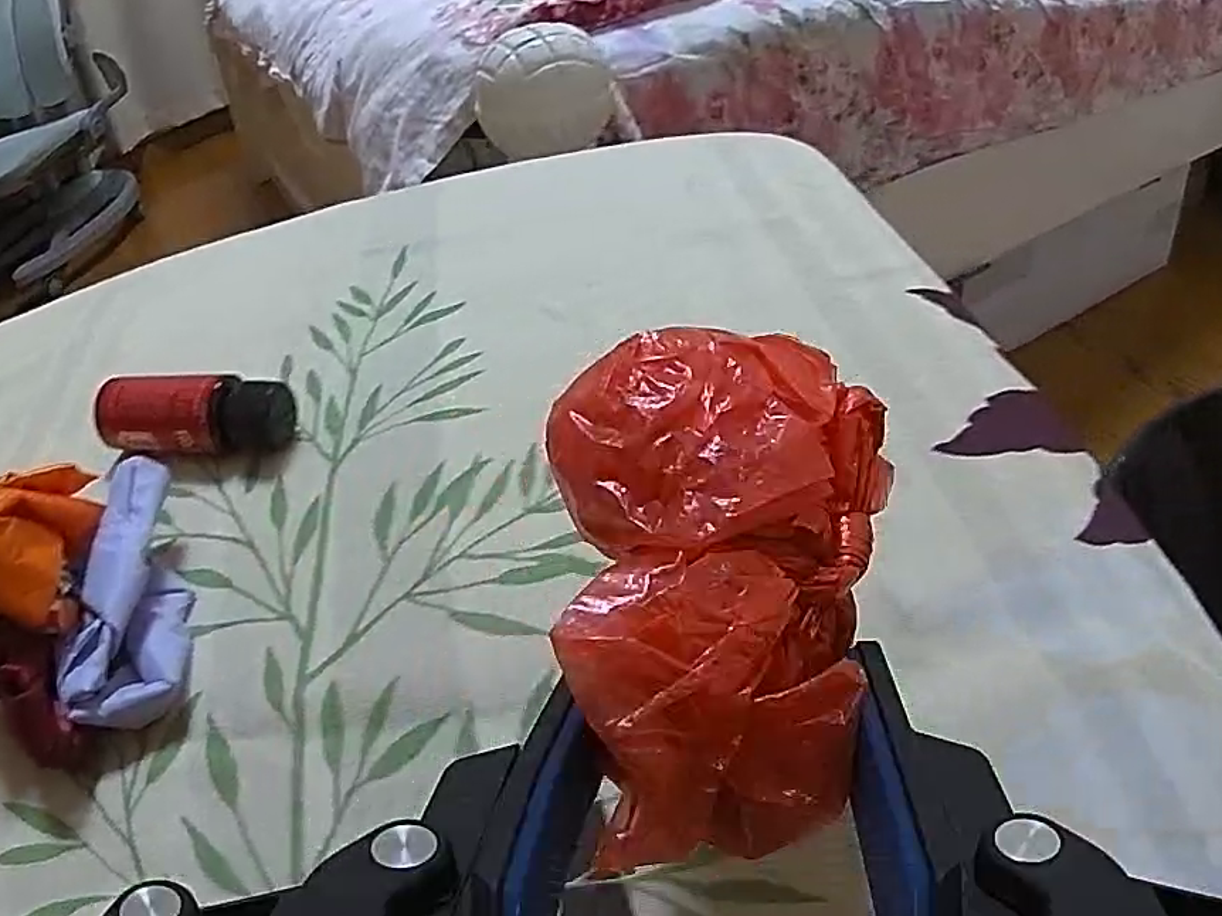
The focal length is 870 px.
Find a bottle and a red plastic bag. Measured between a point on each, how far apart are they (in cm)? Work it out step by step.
Bottle: at (138, 411), depth: about 22.0 cm
Red plastic bag: at (720, 462), depth: about 10.8 cm
Difference in the image plane: about 17.4 cm
Depth difference = 22.0 - 10.8 = 11.2 cm
Total distance = sqrt(difference in the image plane^2 + depth difference^2) = sqrt(17.4^2 + 11.2^2) = 20.7 cm
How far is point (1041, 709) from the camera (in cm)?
16.8
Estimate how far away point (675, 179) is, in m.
0.35
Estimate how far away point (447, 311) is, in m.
0.28
